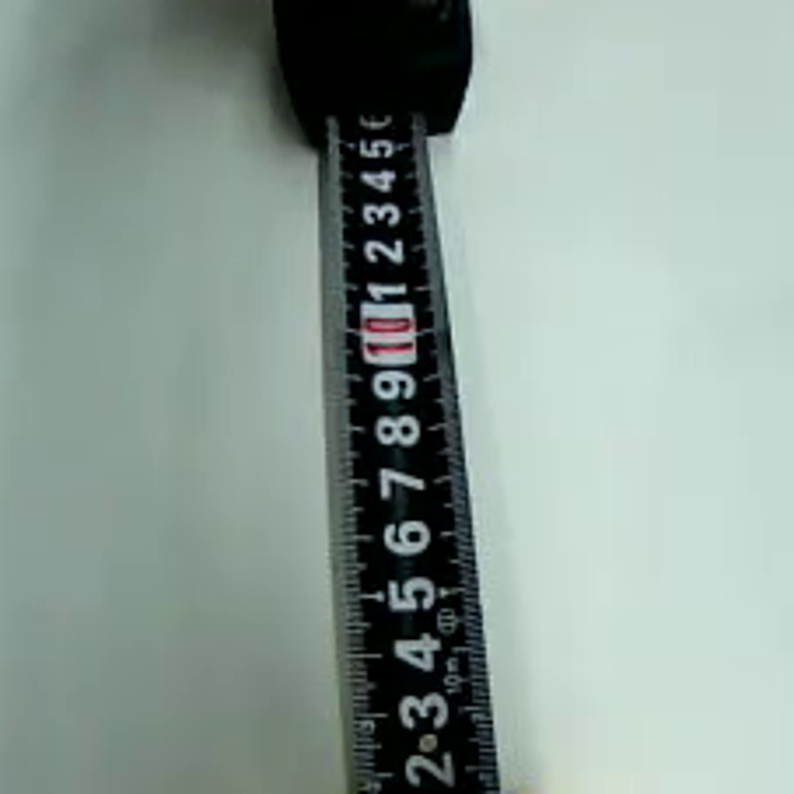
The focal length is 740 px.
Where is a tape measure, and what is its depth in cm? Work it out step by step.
Pixel: (410, 613)
Edges: (334, 511), (466, 498)
Apparent span = √((466 − 334)² + (511 − 498)²) = 133 px
True span ≈ 2.3 cm
Distance from the camera = focal length × true span ÷ apparent span = 740 × 2.3 ÷ 133 = 12.8 cm
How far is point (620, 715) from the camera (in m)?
0.128
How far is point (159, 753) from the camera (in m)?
0.127
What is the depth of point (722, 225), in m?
0.160
